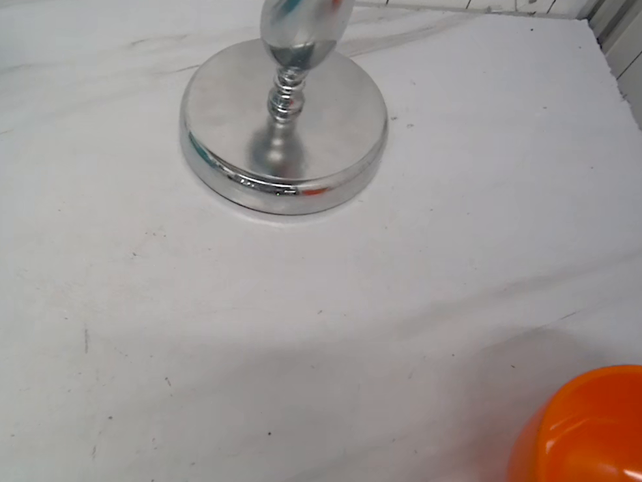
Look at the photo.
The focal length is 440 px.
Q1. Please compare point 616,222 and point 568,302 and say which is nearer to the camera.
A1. point 568,302

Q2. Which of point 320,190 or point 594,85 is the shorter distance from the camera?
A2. point 320,190

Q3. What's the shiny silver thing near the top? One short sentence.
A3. It's a polished metal stand with a round base and a narrow stem, only partly in view.

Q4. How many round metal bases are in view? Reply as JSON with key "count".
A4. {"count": 1}

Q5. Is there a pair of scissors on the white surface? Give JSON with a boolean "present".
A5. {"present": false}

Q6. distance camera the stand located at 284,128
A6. about 30.8 cm

